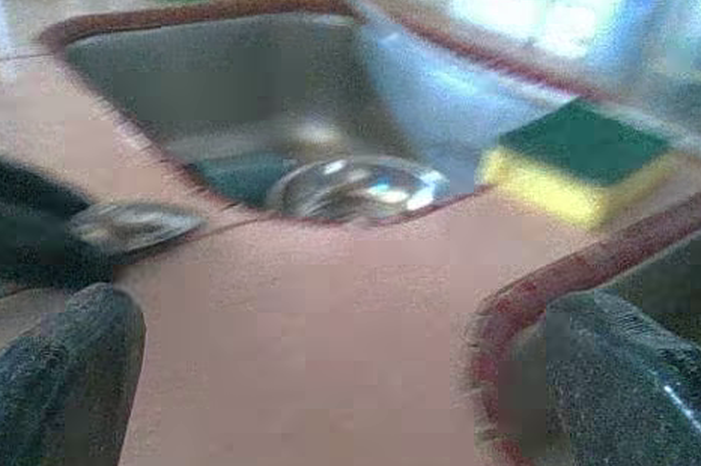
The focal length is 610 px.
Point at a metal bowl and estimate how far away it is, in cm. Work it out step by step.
Pixel: (357, 187)
Endpoints: (273, 187), (449, 187)
Size in the image = 449 - 273 = 176 px
True size ≈ 13.5 cm
Distance from the camera = focal length · true size / size in the image = 610 · 13.5 / 176 = 46.8 cm
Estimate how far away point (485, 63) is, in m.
0.520
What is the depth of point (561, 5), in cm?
53.3
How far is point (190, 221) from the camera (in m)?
0.286
